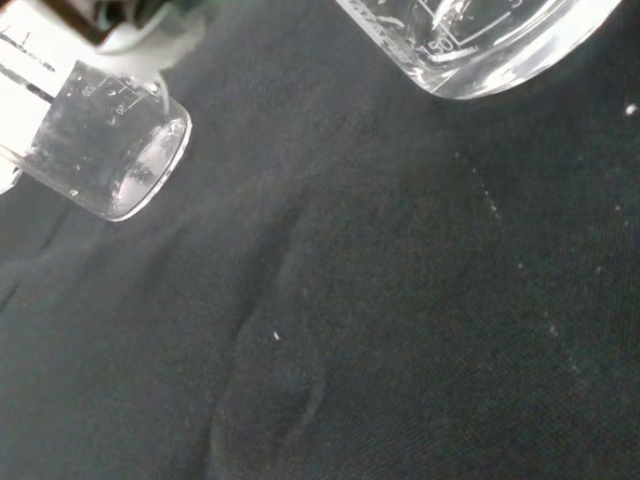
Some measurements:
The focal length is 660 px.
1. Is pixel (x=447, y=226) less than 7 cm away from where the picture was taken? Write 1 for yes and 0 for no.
0
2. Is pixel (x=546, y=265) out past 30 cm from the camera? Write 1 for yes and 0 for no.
0
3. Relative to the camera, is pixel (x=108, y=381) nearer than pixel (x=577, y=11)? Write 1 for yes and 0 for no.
0
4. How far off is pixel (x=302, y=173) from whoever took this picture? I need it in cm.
19.8 cm
